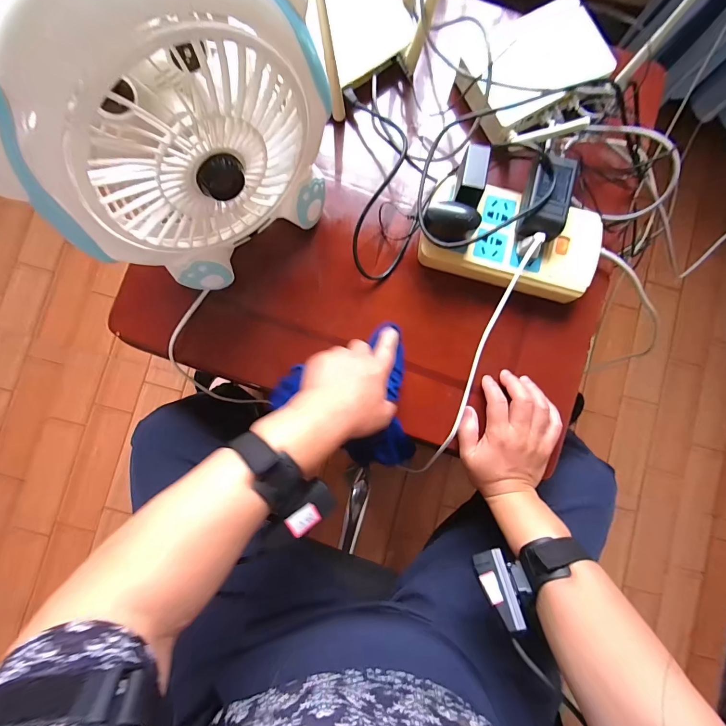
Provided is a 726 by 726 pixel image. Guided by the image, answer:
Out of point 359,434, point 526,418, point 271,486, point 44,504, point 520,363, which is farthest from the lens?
point 44,504

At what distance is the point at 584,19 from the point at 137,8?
0.492m

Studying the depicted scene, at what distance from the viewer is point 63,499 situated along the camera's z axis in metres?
0.898

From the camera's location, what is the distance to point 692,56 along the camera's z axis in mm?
771

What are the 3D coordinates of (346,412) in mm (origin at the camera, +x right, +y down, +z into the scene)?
(-14, 46, 327)

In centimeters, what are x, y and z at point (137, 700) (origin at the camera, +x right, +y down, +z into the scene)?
(-11.3, 16.9, 18.0)

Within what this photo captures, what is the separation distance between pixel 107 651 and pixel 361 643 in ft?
0.890

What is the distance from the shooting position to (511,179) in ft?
1.450

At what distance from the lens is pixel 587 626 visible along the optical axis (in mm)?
271

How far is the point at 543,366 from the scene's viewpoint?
42.8 cm

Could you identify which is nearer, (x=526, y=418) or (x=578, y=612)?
(x=578, y=612)

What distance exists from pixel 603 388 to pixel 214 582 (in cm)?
101.5

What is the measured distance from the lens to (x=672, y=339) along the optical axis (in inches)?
36.91

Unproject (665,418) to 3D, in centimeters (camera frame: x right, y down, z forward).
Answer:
(81.7, 15.0, 93.2)

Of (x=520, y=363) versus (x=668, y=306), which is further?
(x=668, y=306)

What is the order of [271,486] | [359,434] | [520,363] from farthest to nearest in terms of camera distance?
1. [520,363]
2. [359,434]
3. [271,486]

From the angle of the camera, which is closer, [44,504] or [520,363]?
[520,363]

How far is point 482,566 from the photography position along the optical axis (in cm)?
34.6

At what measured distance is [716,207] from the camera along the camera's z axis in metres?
1.053

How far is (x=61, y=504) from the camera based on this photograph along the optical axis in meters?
0.895

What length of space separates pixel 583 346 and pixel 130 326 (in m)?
0.554

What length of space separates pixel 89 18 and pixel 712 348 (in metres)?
1.354

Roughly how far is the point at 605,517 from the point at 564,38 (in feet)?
2.026
